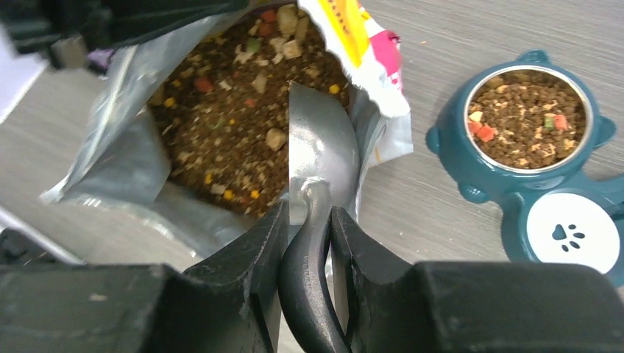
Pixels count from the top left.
* **point-to-point distance the metal scoop at (x=320, y=147)–point (x=486, y=78) (mm):** 275
* **measured depth of the metal scoop at (x=320, y=147) (mm):** 165
* **point (x=50, y=82) → point (x=309, y=113) length (mm):** 531
* **which nearer point (x=486, y=78) or point (x=309, y=113):** point (x=309, y=113)
* **range to point (x=50, y=82) (mm):** 491
* **distance camera to point (x=455, y=45) (mm):** 434
* **depth of point (x=261, y=329) (mm):** 81
